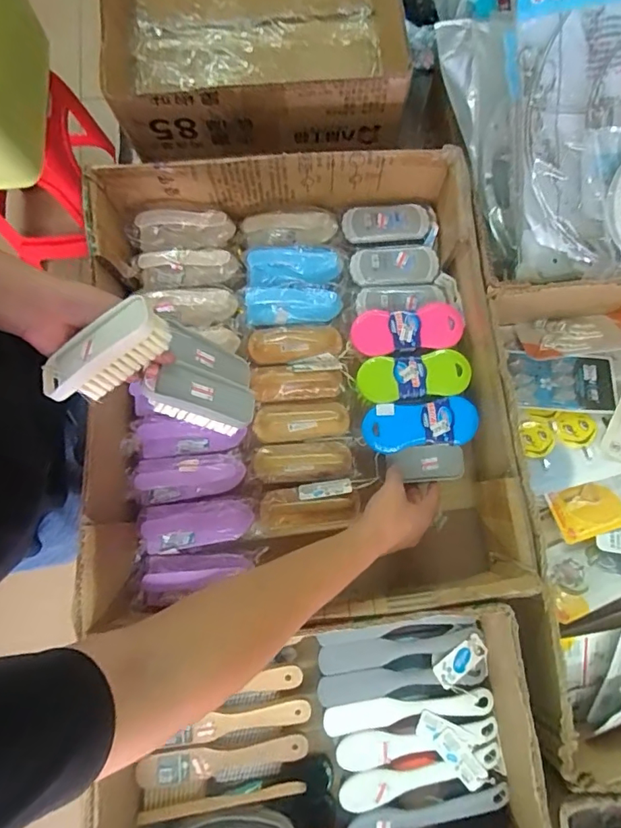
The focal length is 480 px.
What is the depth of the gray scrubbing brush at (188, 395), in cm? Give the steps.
Edge pixels: (137, 382), (253, 420)
True size parallel to the image plane ~ 13.0 cm
Apparent size = sqrt((253 - 137)**2 + (420 - 382)**2) = 122 px
Distance from the camera = focal length * true size / apparent size = 480 * 13.0 / 122 = 51.1 cm
